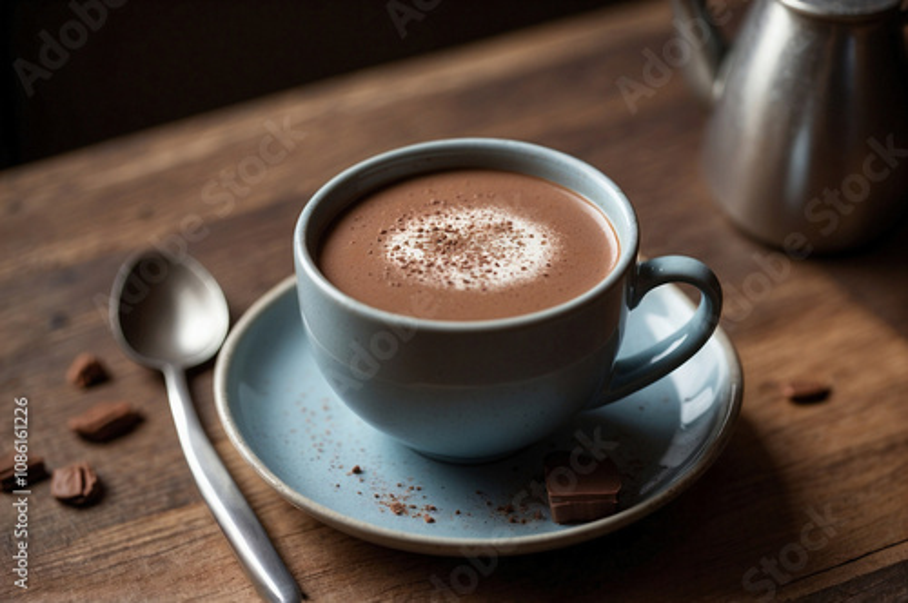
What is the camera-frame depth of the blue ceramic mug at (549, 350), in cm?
37.2
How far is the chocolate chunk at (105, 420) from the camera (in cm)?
43.0
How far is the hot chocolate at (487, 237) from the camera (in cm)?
39.4
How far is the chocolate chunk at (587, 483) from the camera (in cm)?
37.2
